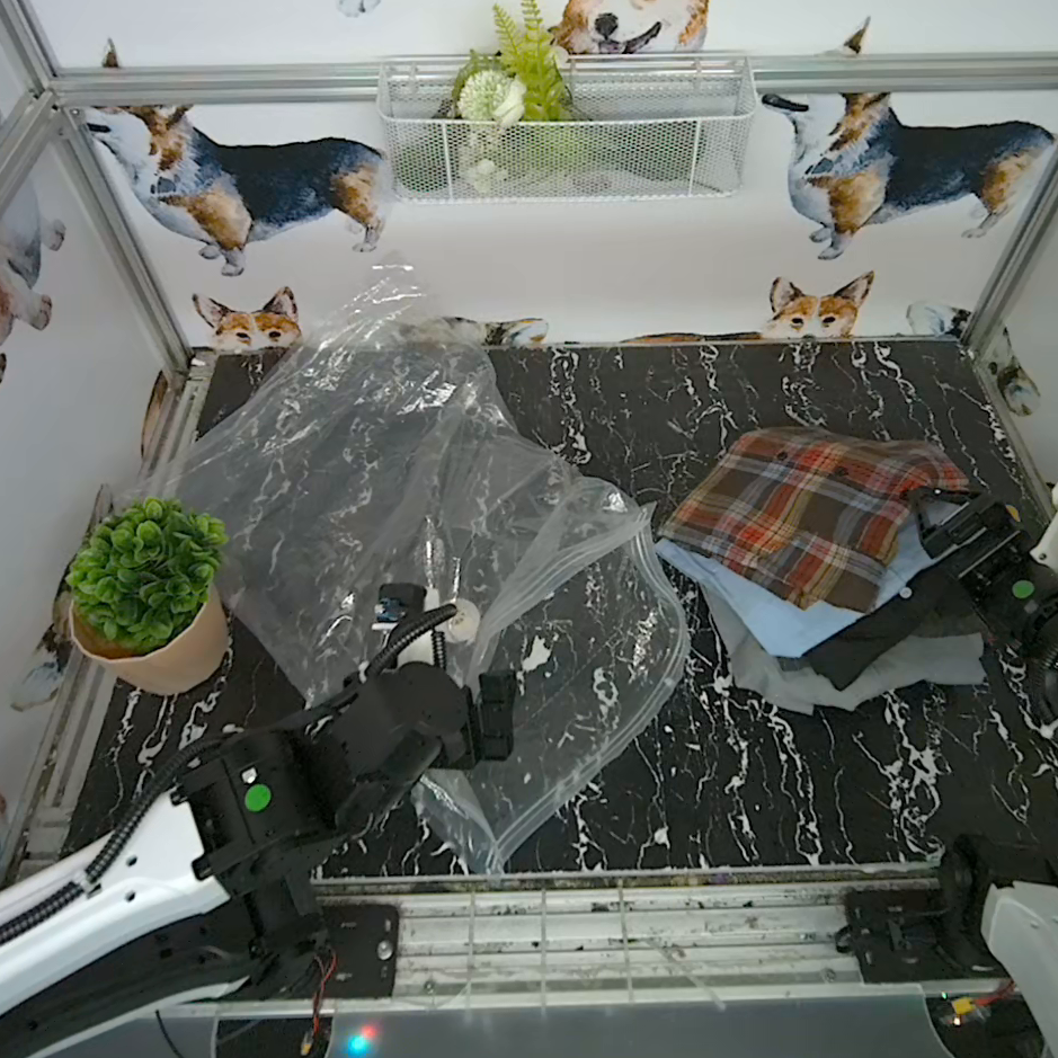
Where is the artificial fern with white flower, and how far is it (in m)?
(524, 80), 0.832 m
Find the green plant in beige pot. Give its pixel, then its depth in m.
(148, 608), 0.825 m
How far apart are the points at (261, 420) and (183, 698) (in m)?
0.375
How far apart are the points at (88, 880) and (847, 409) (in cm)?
100.5
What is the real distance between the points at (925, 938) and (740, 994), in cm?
17.4
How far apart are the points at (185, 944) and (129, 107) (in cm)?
85.9
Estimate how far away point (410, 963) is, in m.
0.752
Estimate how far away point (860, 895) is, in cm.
77.5
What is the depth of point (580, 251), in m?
1.141
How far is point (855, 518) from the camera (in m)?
0.844
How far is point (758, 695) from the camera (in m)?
0.894
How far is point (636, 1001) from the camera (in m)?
0.735
